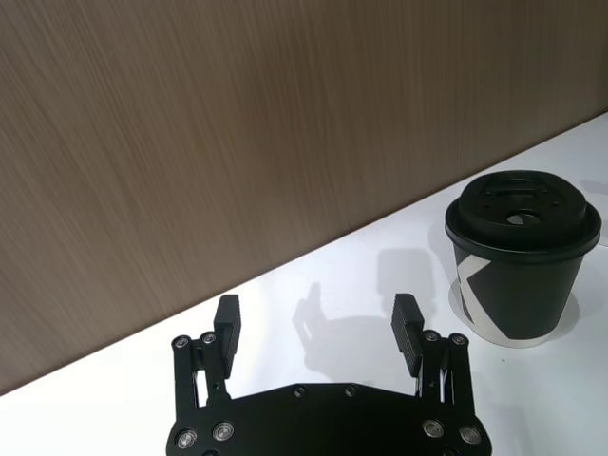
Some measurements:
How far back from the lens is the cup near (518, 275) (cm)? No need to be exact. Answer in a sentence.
The depth of the cup near (518, 275) is 23 cm.
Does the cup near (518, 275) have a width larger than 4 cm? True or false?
true
